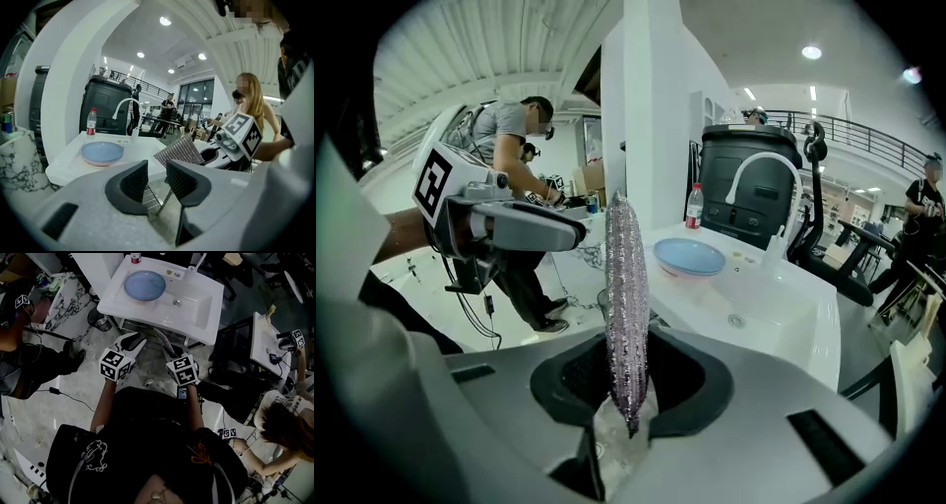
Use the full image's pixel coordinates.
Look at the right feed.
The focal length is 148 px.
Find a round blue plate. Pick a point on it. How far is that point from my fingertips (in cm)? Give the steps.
Where the fingertips would meet: at (624, 321), depth ≈ 10.7 cm
Round blue plate: at (690, 257), depth ≈ 52.8 cm
Forward = object depth - fingertip depth = 52.8 - 10.7 = 42.1 cm
Right of the fingertips ≈ 21.8 cm
Down from the fingertips ≈ -3.1 cm
Distance = √(forward² + right² + down²) = √(42.1² + 21.8² + (-3.1)²) = 47.5 cm
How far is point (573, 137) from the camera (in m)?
2.532
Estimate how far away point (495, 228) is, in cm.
9.4
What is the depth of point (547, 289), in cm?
129.7
